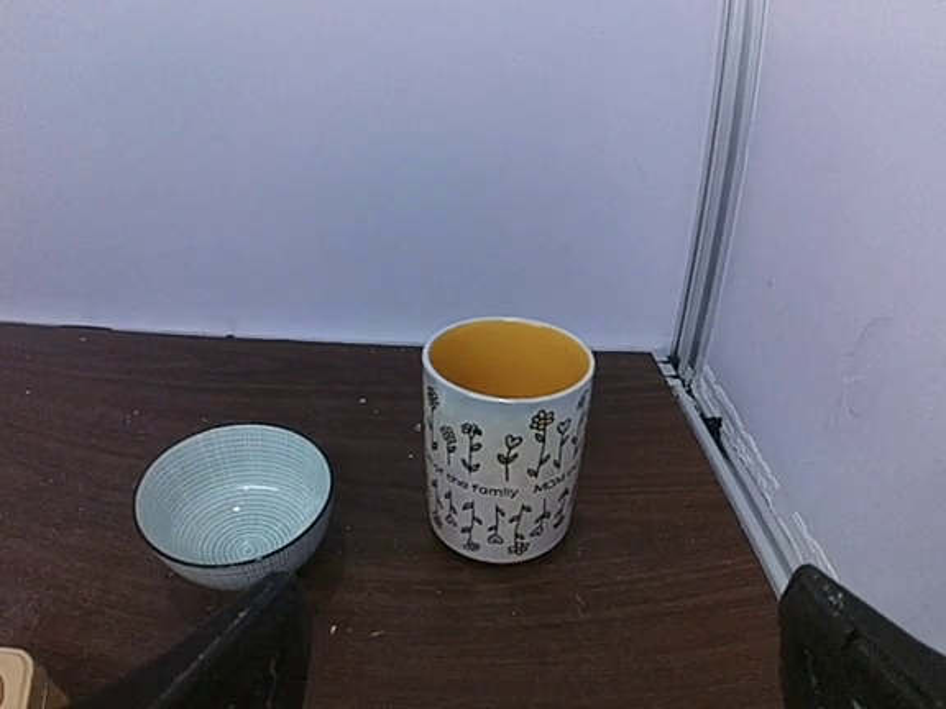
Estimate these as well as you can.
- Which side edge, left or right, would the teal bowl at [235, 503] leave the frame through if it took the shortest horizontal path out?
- Left.
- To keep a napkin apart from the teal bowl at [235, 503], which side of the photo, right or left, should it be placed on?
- Right.
